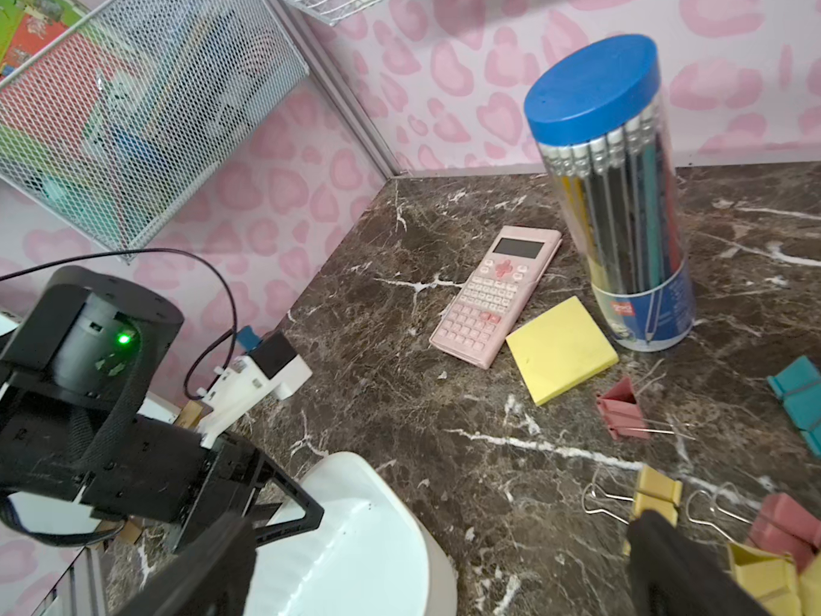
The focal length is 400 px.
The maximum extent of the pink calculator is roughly 0.162 m.
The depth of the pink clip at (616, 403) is 0.268 m.
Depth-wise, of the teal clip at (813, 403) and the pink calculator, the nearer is the teal clip.
